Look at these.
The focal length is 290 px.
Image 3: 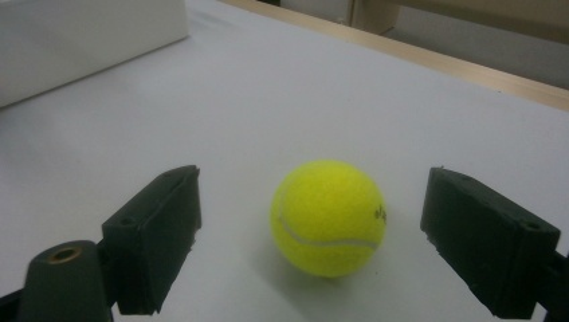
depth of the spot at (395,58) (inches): 15.4
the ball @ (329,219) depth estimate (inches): 5.5
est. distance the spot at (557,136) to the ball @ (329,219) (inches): 10.8
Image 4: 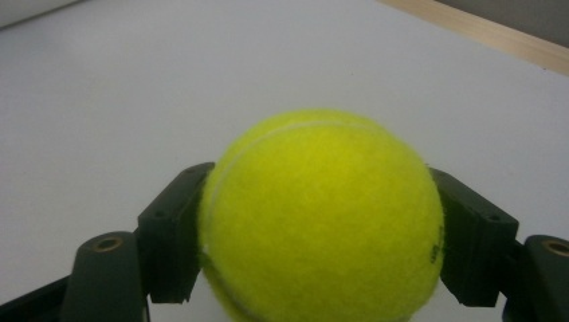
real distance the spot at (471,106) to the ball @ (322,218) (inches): 8.6
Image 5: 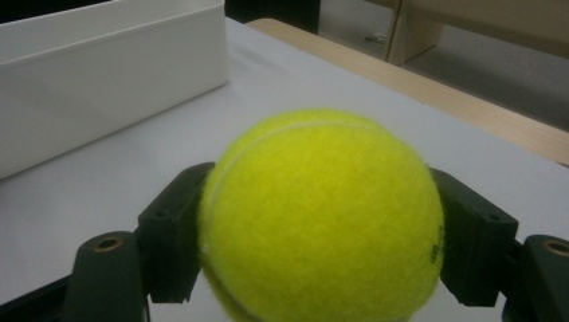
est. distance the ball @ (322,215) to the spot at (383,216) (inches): 0.6
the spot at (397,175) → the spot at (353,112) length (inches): 10.8
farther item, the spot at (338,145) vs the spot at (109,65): spot at (109,65)
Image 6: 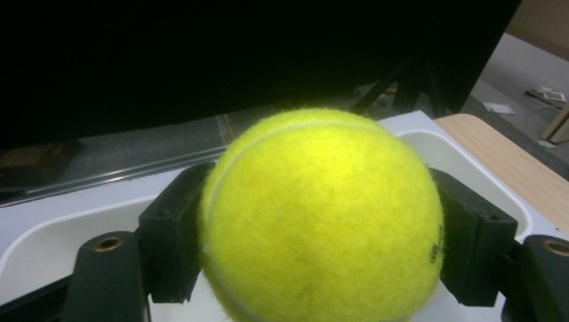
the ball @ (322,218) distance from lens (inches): 2.7
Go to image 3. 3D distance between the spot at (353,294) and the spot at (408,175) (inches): 4.5
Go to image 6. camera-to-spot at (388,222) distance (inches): 2.7
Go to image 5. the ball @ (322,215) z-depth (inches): 2.7
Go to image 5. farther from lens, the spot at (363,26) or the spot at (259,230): spot at (363,26)
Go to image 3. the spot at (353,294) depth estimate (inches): 6.9
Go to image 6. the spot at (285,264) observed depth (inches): 2.7
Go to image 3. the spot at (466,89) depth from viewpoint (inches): 13.1
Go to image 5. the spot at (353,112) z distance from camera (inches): 13.2
